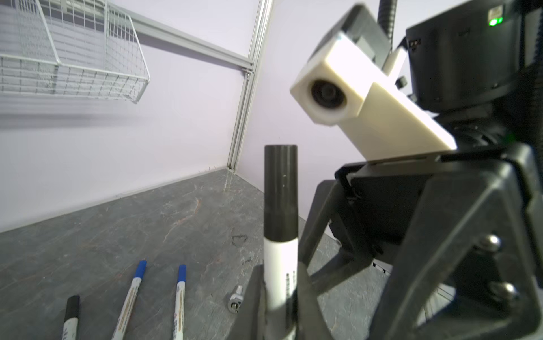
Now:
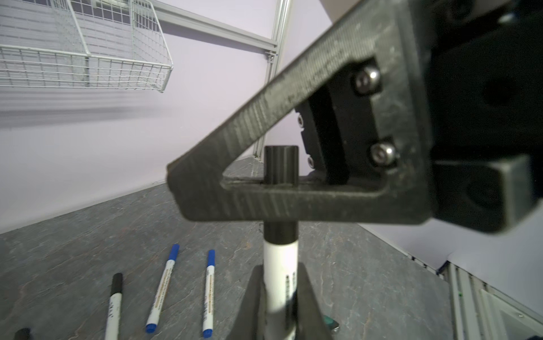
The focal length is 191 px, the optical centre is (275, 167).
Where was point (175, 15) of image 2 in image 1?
[153, 29]
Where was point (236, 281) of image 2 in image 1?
[208, 296]
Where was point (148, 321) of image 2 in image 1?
out of view
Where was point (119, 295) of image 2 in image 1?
[75, 320]
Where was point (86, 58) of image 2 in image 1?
[56, 66]
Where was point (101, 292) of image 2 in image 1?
[53, 318]
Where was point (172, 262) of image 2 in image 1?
[138, 279]
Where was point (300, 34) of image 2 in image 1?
[275, 56]
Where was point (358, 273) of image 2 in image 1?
hidden
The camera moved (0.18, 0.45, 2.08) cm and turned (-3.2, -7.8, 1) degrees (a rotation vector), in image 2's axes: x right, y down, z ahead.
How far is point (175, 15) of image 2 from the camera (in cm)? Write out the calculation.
Same point in image 1: (153, 29)
Lens distortion: small, but non-square pixels can throw off triangulation
Estimated depth ≈ 41.2 cm
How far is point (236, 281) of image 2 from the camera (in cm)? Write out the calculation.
Same point in image 1: (208, 296)
Lens distortion: small, but non-square pixels can throw off triangulation
Estimated depth ≈ 35.8 cm
